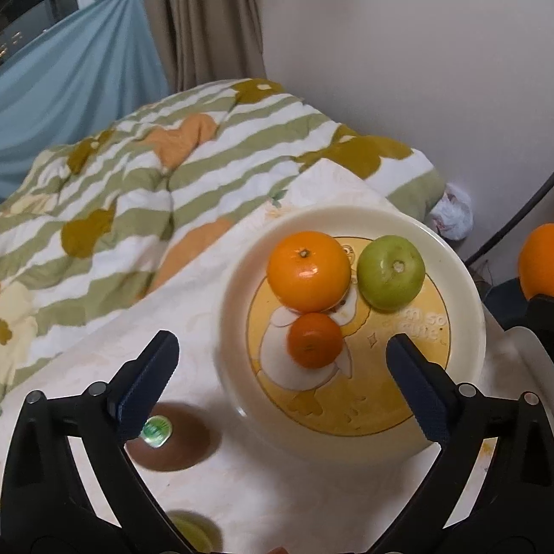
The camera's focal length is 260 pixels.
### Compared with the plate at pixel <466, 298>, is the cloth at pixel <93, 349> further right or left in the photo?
left

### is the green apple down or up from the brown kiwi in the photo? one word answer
up

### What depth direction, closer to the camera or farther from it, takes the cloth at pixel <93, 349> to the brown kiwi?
closer

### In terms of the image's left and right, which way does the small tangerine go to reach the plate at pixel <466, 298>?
right

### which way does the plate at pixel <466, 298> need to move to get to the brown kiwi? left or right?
left

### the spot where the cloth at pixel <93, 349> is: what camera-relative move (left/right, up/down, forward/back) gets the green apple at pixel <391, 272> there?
24.7 centimeters left / 7.6 centimeters down / 2.8 centimeters forward

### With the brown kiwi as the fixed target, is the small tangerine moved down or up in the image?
down

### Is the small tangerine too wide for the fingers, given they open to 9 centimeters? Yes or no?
no

